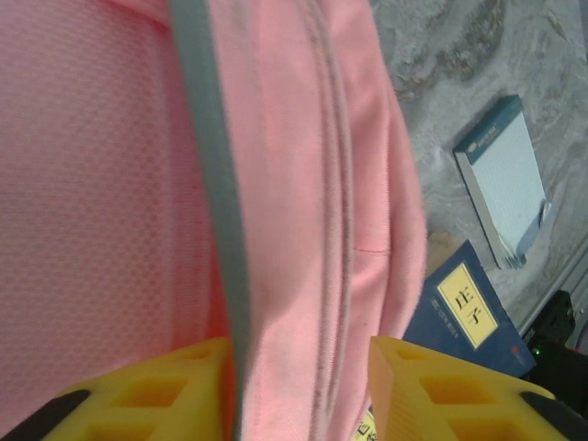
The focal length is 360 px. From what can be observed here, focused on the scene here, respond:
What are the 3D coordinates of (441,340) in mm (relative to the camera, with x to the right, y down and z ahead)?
(123, 103, 308)

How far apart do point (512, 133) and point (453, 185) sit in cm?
8.0

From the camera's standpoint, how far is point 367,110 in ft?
0.513

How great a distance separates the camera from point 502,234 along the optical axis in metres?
0.346

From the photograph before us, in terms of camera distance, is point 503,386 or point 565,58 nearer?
point 503,386

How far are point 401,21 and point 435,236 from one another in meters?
0.172

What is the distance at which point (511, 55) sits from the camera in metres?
0.341

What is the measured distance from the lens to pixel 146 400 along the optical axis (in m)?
0.071

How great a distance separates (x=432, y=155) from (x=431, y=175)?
1.6 centimetres

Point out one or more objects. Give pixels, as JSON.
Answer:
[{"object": "bag", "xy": [294, 184]}]

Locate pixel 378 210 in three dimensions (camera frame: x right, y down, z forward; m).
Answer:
(0.036, -0.005, 0.160)

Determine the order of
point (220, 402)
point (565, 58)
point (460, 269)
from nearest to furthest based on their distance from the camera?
1. point (220, 402)
2. point (460, 269)
3. point (565, 58)

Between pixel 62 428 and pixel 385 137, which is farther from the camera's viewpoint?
pixel 385 137

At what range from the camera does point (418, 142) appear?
0.290 meters

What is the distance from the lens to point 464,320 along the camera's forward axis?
1.025 ft

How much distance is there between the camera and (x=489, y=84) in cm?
32.9

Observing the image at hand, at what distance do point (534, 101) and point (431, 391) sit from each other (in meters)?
0.405

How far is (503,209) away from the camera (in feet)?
1.124
